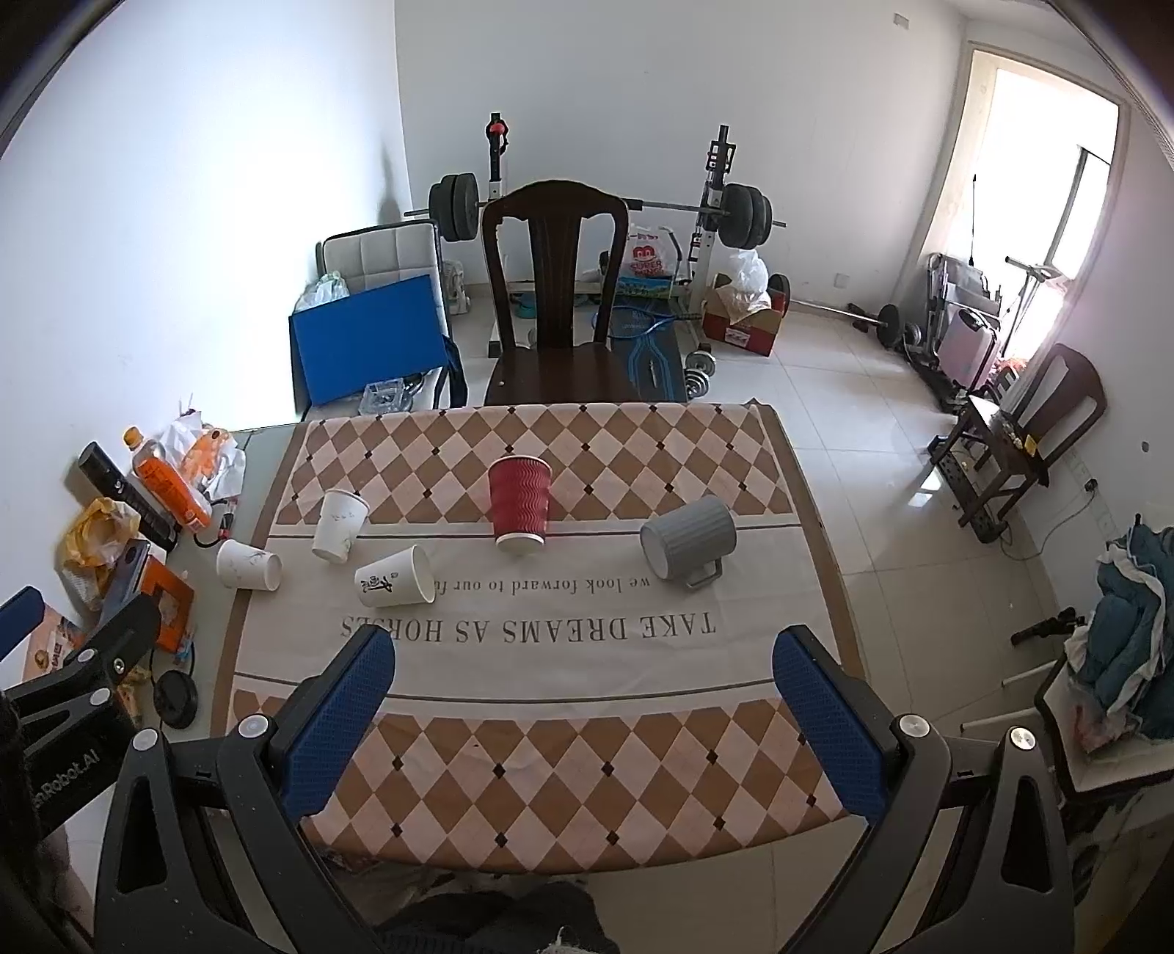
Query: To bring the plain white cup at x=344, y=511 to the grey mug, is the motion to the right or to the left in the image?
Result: right
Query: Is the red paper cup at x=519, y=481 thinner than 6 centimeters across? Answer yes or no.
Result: no
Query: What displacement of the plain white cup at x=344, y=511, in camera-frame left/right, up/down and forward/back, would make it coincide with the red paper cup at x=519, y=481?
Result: 25.2 centimeters right; 4.1 centimeters up; 1.6 centimeters forward
